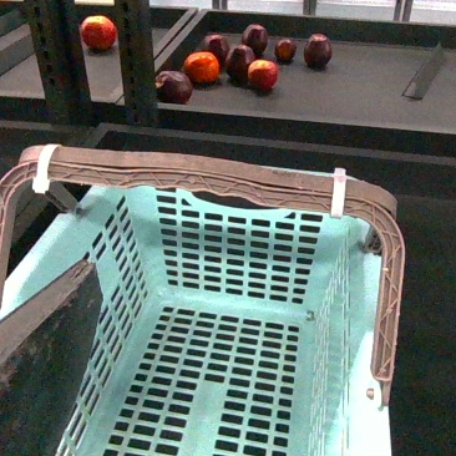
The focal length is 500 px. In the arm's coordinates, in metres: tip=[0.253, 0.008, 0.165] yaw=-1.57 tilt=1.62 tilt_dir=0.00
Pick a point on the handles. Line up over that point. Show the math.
Handles: pixel (192, 172)
Where the gripper would land: below the picture
Offset right in the picture ≈ -0.046 m
Offset up in the picture ≈ 0.222 m
Picture right, in the arm's axes = (cos(yaw), sin(yaw)) = (cos(-1.57), sin(-1.57)) = (0.001, -1.000)
Picture up, in the arm's axes = (-sin(yaw), cos(yaw)) = (1.000, 0.001)
Move = offset right × picture right + offset up × picture up = -0.046 × (0.001, -1.000) + 0.222 × (1.000, 0.001) = (0.222, 0.046) m
Goal = tip + move = (0.253, 0.008) + (0.222, 0.046) = (0.475, 0.054) m
Length of the move = √(0.222² + 0.046²) = 0.227 m
Lined up already (within 0.02 m)? 0.227 ≥ 0.02, so no
